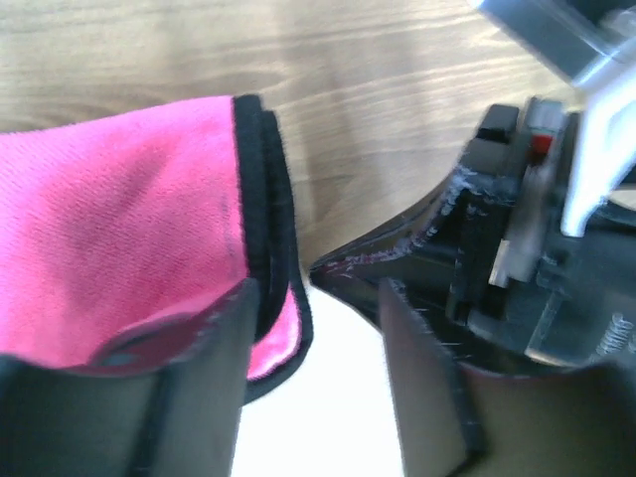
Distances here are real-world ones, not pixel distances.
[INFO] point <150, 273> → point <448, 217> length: 11.9 cm.
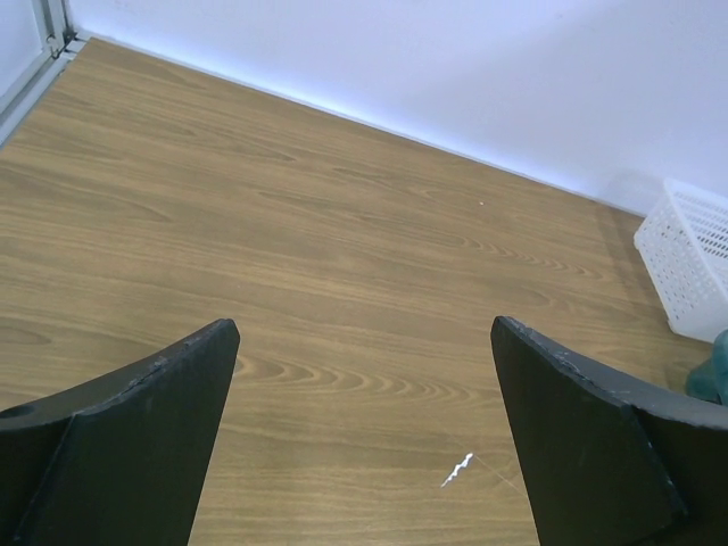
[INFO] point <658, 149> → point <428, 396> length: 60.1 cm.
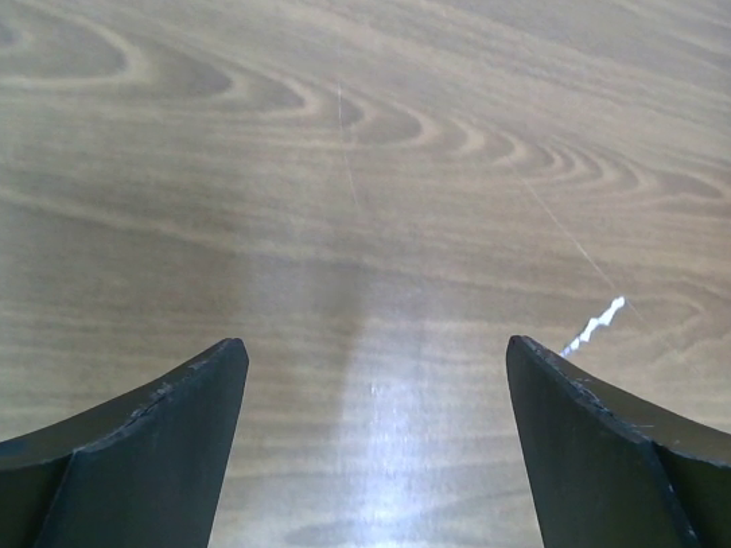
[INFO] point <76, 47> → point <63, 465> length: 16.4 cm.
